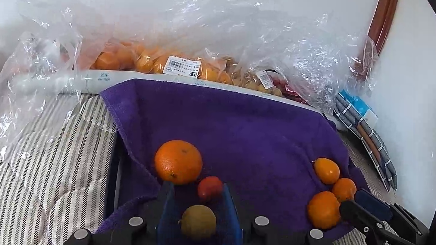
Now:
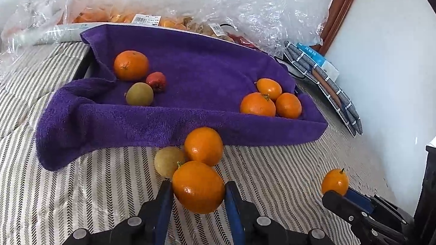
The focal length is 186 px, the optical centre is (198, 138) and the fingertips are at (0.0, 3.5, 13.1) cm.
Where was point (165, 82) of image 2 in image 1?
[222, 189]
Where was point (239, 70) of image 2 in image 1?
[295, 144]
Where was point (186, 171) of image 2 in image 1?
out of view
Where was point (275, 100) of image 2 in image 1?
[333, 186]
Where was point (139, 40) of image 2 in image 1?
[179, 104]
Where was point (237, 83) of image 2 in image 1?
[295, 168]
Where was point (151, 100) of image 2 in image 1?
[212, 228]
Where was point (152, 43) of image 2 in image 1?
[195, 109]
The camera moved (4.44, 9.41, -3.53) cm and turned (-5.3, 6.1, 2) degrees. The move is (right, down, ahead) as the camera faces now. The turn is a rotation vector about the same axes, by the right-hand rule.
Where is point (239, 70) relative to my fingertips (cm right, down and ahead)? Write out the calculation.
In image 1: (295, 144)
Lens distortion: too large to triangulate
Estimated depth ≈ 29.9 cm
Right of the camera ≈ 7.2 cm
Down from the camera ≈ -11.9 cm
Offset = (right, down, depth) - fingertips = (7.2, -11.9, 29.9) - (0.0, 3.5, 13.1) = (7.2, -15.4, 16.8) cm
Would closing now pinch that exact spot? no
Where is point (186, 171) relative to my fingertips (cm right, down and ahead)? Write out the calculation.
In image 1: out of view, so can't triangulate
Estimated depth ≈ 11.6 cm
Right of the camera = (x - centre x) × depth / focal length = (186 - 198) × 11.6 / 186 = -0.7 cm
Down from the camera = (y - centre y) × depth / focal length = (171 - 138) × 11.6 / 186 = 2.1 cm
Offset = (right, down, depth) - fingertips = (-0.7, 2.1, 11.6) - (0.0, 3.5, 13.1) = (-0.7, -1.4, -1.5) cm
Would closing now pinch that exact spot? maybe
